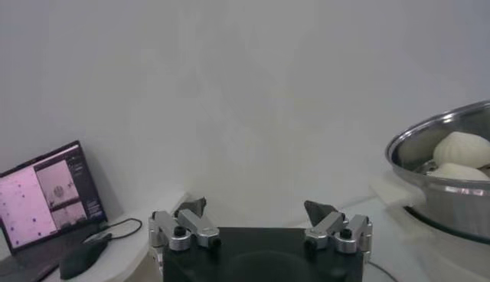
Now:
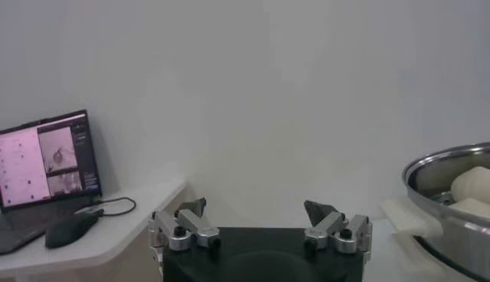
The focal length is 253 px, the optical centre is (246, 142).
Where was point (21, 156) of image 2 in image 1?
[22, 196]
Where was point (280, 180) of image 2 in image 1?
[277, 176]
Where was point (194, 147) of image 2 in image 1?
[189, 159]
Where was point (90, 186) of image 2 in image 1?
[95, 213]
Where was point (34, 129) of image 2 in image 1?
[31, 167]
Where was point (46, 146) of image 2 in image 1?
[45, 182]
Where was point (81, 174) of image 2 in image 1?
[84, 203]
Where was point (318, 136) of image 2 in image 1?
[306, 127]
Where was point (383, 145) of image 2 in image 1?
[369, 125]
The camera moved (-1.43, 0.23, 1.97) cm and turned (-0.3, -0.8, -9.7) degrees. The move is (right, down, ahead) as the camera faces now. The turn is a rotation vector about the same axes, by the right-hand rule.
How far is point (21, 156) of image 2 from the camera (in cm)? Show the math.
Same point in image 1: (22, 196)
Lens distortion: small
Corrected for the turn = (22, 196) rotated by (0.3, 0.8, 9.7) degrees = (23, 156)
Shift in x = 23 − 21 = 2 px, too small to triangulate
Depth ≈ 76.7 cm
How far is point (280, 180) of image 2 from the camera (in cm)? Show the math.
Same point in image 1: (277, 176)
Lens distortion: small
Corrected for the turn = (277, 176) rotated by (0.3, 0.8, 9.7) degrees = (274, 180)
Shift in x = 274 − 280 = -6 px, too small to triangulate
Depth ≈ 68.1 cm
